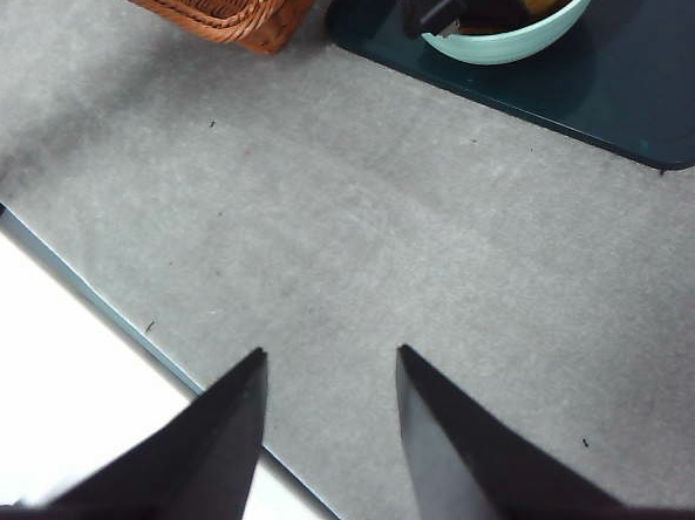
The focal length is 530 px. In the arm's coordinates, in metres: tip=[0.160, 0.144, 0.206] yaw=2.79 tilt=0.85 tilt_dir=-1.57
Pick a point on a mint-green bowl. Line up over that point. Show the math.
Mint-green bowl: at (509, 46)
Spot straight below the gripper: (457, 424)
Gap right in the picture ~ 0.053 m
Gap up in the picture ~ 0.189 m
Picture right, in the arm's axes = (cos(yaw), sin(yaw)) = (cos(2.79), sin(2.79)) = (-0.939, 0.344)
Picture up, in the arm's axes = (-sin(yaw), cos(yaw)) = (-0.344, -0.939)
Move = gap right * picture right + gap up * picture up = 0.053 * (-0.939, 0.344) + 0.189 * (-0.344, -0.939) = (-0.115, -0.159) m
Goal = tip + move = (0.160, 0.144) + (-0.115, -0.159) = (0.045, -0.015) m
Distance to move = sqrt((-0.115)**2 + (-0.159)**2) = 0.196 m
Already lined up (within 0.02 m)? 0.196 >= 0.02, so no
